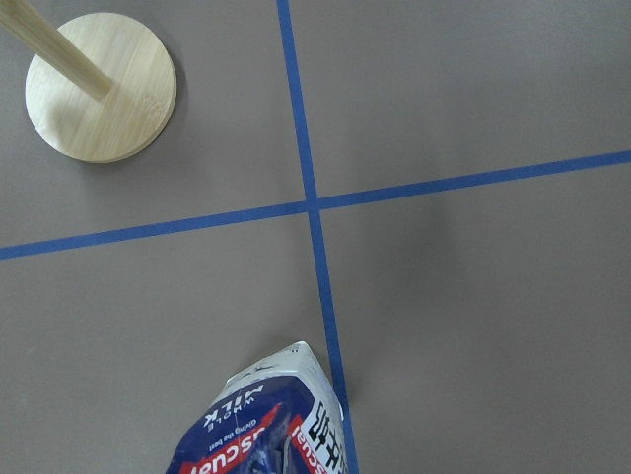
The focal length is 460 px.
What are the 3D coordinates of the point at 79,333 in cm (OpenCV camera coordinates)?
(-19.8, 7.8, 38.3)

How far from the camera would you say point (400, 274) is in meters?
0.38

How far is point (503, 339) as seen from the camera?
1.235ft

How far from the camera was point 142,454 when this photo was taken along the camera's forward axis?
375 millimetres

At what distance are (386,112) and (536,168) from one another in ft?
0.44

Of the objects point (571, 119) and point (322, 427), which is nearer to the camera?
point (322, 427)

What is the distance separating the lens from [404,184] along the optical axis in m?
0.39

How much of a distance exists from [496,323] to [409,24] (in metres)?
0.26

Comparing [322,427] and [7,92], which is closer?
[322,427]

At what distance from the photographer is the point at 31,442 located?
0.38 meters

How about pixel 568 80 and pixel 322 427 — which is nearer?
pixel 322 427

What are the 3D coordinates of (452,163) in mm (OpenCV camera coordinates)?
(115, -64, 387)

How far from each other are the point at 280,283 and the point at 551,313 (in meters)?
0.23

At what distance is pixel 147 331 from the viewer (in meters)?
0.38

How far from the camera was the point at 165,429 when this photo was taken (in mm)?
376

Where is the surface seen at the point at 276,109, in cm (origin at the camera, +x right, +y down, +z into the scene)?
(-3.4, -11.2, 39.3)

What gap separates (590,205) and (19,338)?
0.49m

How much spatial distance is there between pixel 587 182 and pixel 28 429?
50.9 cm

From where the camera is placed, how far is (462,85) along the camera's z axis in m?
0.39

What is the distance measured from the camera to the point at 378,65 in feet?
1.29

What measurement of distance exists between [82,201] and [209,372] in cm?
18.0
